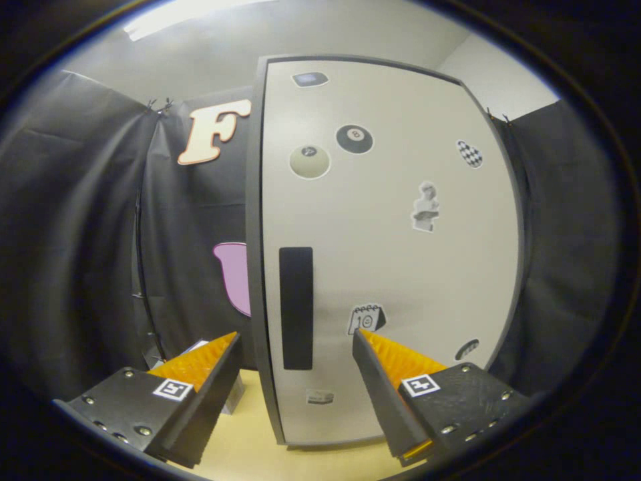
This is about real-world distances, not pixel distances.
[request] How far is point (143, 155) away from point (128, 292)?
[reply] About 66.5cm apart.
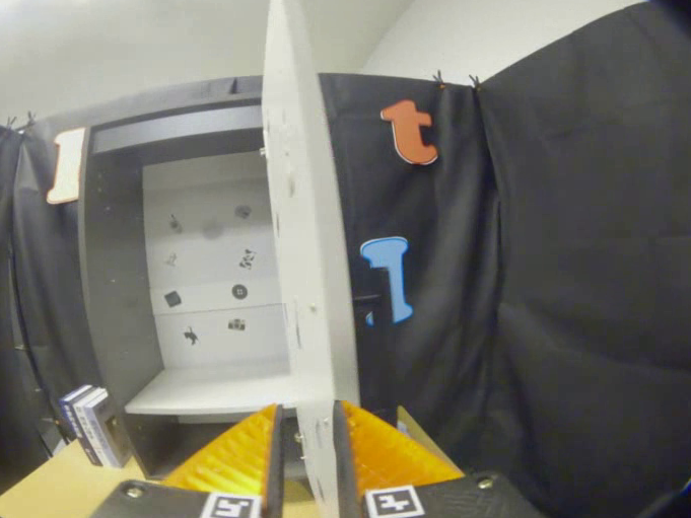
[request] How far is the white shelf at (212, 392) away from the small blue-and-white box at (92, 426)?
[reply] About 41.3cm apart.
